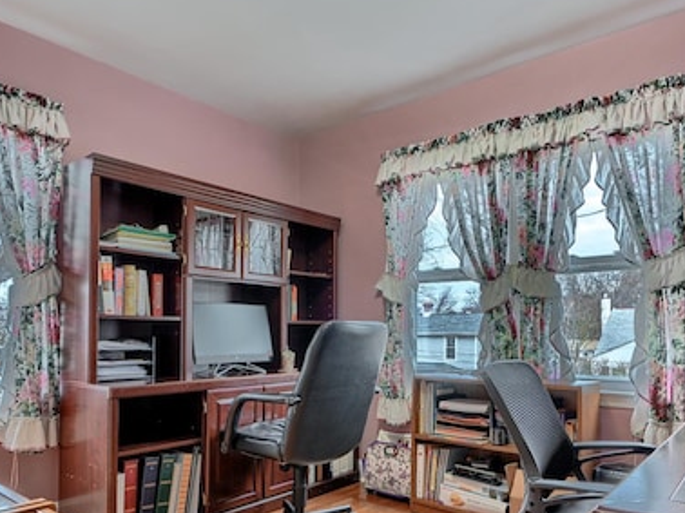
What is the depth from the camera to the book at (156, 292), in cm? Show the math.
Edges: (156, 272), (156, 317)
Actual size parallel to the image plane ≈ 23.7 cm
Size in the image = 317 − 272 = 45 px
Focal length ≈ 510 px
Depth = focal length × actual size ÷ size in the image = 510 × 23.7 ÷ 45 = 268.6 cm
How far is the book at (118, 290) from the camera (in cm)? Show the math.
Edges: (118, 266), (118, 315)
Actual size parallel to the image plane ≈ 24.2 cm
Size in the image = 315 − 266 = 49 px
Depth = focal length × actual size ÷ size in the image = 510 × 24.2 ÷ 49 = 251.9 cm
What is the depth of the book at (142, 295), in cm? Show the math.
Edges: (143, 269), (143, 316)
Actual size parallel to the image plane ≈ 24.6 cm
Size in the image = 316 − 269 = 47 px
Depth = focal length × actual size ÷ size in the image = 510 × 24.6 ÷ 47 = 266.9 cm
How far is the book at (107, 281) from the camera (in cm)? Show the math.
Edges: (105, 255), (107, 313)
Actual size parallel to the image plane ≈ 28.7 cm
Size in the image = √((107 − 105)² + (313 − 255)²) = 58 px
Depth = focal length × actual size ÷ size in the image = 510 × 28.7 ÷ 58 = 252.4 cm
